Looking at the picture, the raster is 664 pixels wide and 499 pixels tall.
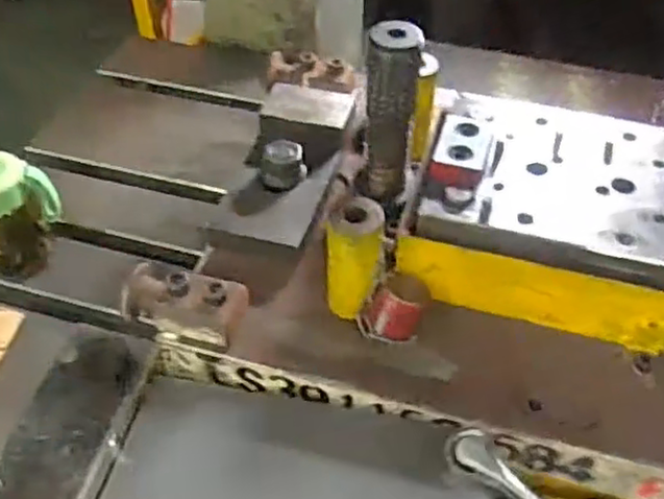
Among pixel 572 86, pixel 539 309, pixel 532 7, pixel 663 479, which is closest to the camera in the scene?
pixel 663 479

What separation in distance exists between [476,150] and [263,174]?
0.20 meters

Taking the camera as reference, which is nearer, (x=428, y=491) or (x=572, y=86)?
(x=428, y=491)

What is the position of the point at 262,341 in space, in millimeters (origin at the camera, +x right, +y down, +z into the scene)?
(-55, 73, 574)

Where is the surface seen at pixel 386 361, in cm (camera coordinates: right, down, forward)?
(4.0, 8.4, 54.1)

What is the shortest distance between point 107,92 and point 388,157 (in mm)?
624

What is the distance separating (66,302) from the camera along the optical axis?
2.356 feet

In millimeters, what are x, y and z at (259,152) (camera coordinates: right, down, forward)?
(-66, -87, 653)

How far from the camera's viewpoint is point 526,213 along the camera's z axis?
527 millimetres

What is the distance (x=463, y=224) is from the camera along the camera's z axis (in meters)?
0.52

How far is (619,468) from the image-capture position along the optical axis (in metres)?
0.50

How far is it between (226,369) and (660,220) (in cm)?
33.7

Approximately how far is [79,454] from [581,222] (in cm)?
38.9

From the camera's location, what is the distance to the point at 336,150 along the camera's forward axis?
665 millimetres

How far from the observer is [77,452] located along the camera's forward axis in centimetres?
49.7

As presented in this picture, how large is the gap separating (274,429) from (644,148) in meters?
0.36

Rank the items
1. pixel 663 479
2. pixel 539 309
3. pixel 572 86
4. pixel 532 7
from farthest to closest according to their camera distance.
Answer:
pixel 532 7
pixel 572 86
pixel 539 309
pixel 663 479

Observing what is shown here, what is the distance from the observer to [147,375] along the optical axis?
551mm

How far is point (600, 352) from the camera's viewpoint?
21.48 inches

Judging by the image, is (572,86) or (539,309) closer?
(539,309)

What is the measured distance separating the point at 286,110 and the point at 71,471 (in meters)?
0.37

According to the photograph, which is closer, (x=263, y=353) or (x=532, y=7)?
(x=263, y=353)

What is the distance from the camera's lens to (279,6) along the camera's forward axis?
1.01m
